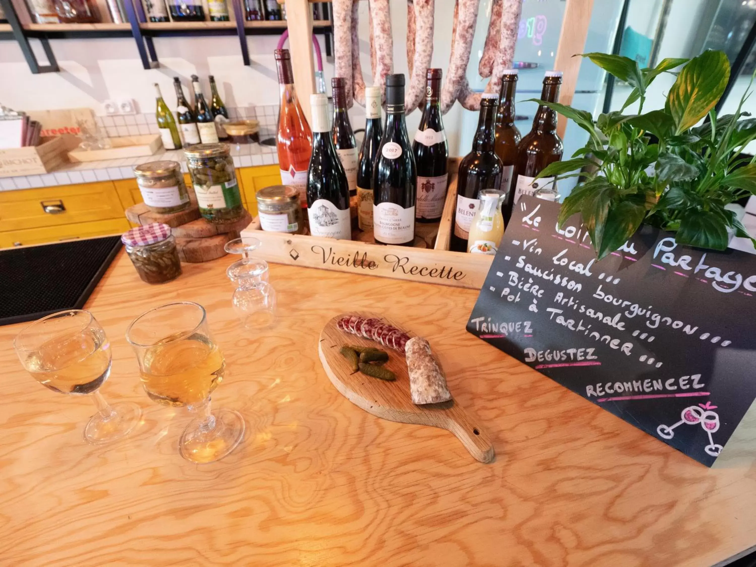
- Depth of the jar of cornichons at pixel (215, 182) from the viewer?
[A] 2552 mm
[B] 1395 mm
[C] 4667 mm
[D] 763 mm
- D
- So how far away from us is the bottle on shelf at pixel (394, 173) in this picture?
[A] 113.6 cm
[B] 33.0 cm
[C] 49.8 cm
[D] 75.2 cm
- D
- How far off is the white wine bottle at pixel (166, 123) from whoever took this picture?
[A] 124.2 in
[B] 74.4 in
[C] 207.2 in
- B
